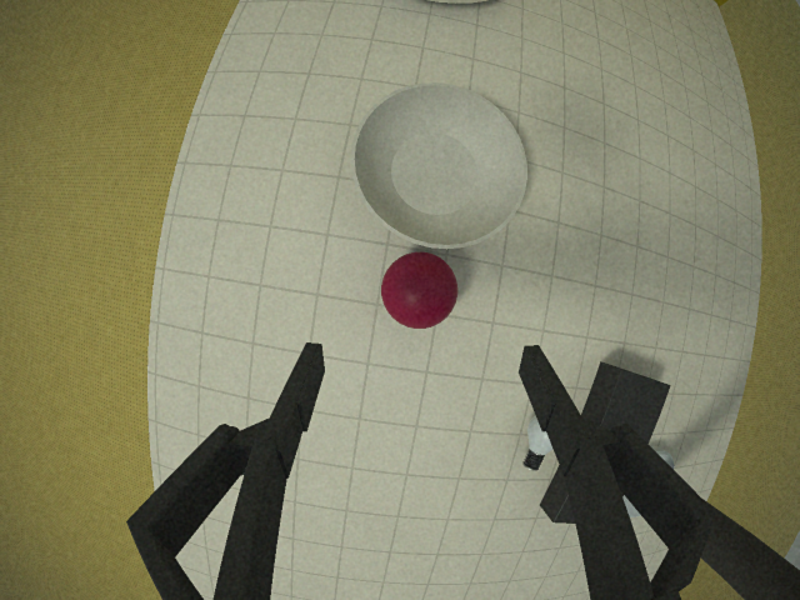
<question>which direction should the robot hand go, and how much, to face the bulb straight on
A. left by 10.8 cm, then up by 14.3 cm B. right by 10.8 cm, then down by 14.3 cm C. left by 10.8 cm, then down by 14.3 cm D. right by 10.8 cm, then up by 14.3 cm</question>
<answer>B.</answer>
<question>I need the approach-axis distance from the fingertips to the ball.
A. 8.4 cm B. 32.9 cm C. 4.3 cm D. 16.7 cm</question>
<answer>A.</answer>
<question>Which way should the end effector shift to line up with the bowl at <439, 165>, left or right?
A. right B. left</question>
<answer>A.</answer>
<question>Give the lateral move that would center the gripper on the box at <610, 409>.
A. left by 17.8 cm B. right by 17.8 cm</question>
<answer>B.</answer>
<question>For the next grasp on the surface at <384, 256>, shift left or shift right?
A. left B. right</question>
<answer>A.</answer>
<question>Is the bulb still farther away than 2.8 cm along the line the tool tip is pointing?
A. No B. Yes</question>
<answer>B.</answer>
